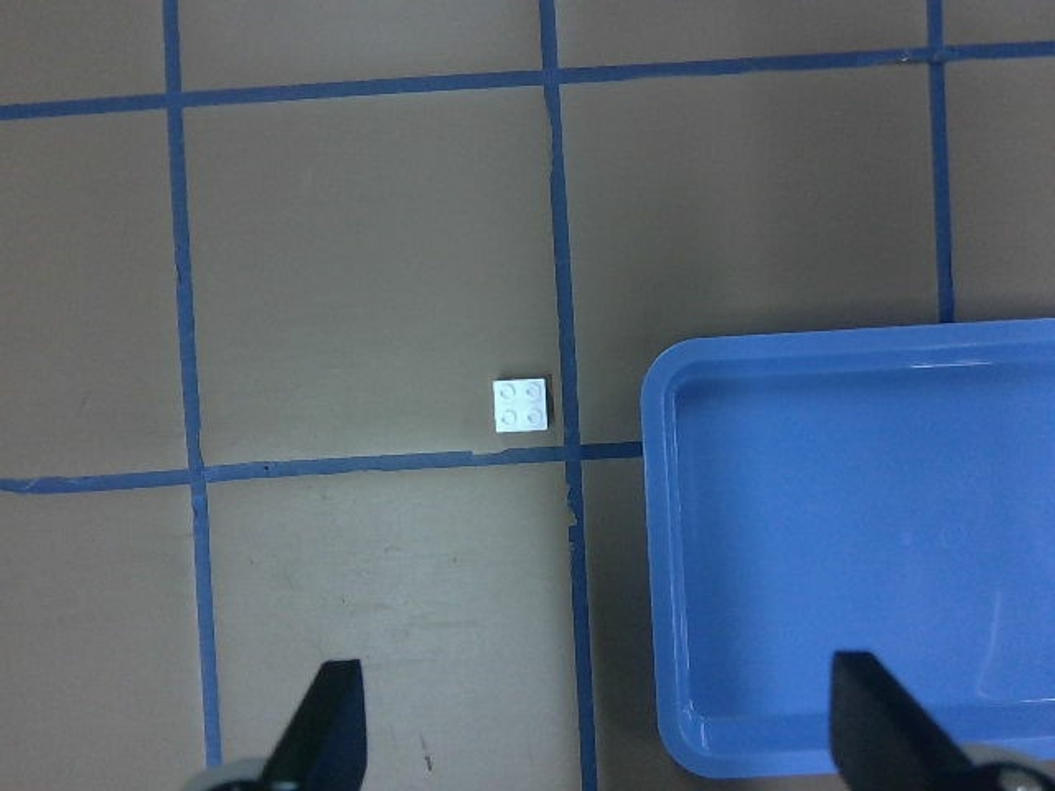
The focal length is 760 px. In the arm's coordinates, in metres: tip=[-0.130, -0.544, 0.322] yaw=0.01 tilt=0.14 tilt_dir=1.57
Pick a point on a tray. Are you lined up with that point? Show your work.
Tray: pixel (851, 482)
Going straight down, the gripper lands at: (556, 504)
Gap right in the image: about 0.187 m
Gap up in the image: about 0.011 m
Image right, in the arm's axes = (cos(yaw), sin(yaw)) = (cos(0.01), sin(0.01)) = (1.000, 0.010)
Image up, in the arm's axes = (-sin(yaw), cos(yaw)) = (-0.010, 1.000)
Move = gap right * image right + gap up * image up = 0.187 * (1.000, 0.010) + 0.011 * (-0.010, 1.000) = (0.187, 0.013) m
Target = tip + move = (-0.130, -0.544) + (0.187, 0.013) = (0.057, -0.531) m
Length of the move = sqrt(0.187^2 + 0.013^2) = 0.187 m
Lined up (within 0.02 m)? 0.187 >= 0.02, so no
